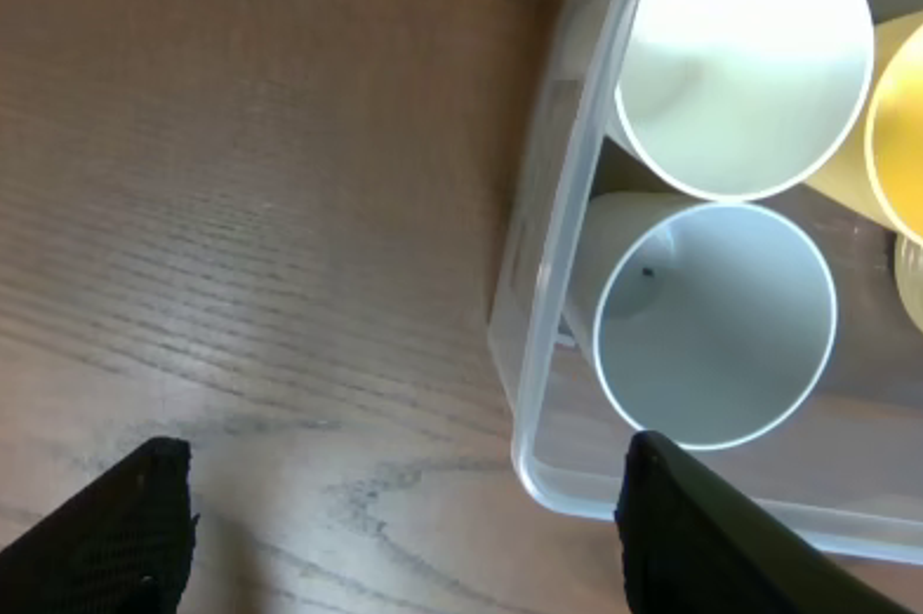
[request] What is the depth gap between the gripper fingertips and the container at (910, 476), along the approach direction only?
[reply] About 186 mm
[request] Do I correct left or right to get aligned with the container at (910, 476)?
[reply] Right
